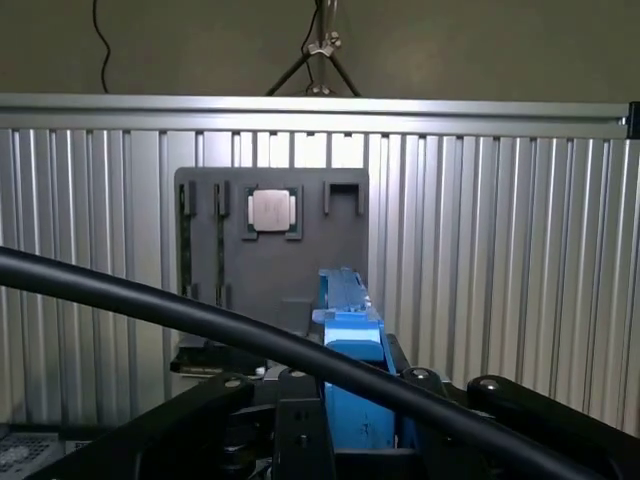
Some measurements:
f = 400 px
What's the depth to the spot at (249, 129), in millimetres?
Roughly 421 millimetres.
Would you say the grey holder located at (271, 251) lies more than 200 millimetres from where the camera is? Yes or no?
yes
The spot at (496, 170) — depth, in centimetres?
I'd estimate 42.9 centimetres.
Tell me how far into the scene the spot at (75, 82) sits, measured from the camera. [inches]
That's 48.8 inches.
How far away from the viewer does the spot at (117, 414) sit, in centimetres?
44.4 centimetres from the camera.
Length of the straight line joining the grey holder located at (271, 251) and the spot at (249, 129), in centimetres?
13.3 centimetres
